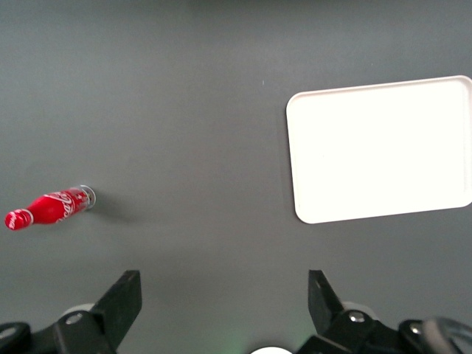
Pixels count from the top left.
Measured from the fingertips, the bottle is 42.5 cm away.
